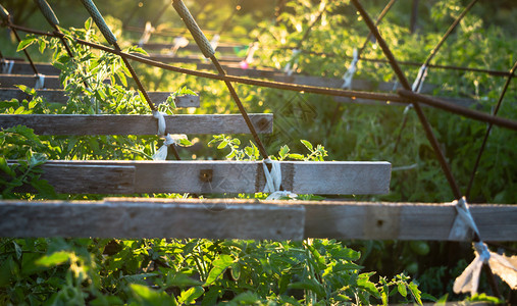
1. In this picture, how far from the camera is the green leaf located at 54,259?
Around 0.98 m.
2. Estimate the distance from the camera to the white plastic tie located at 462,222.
It's roughly 1.15 m from the lens.
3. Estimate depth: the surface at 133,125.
Around 1.57 m.
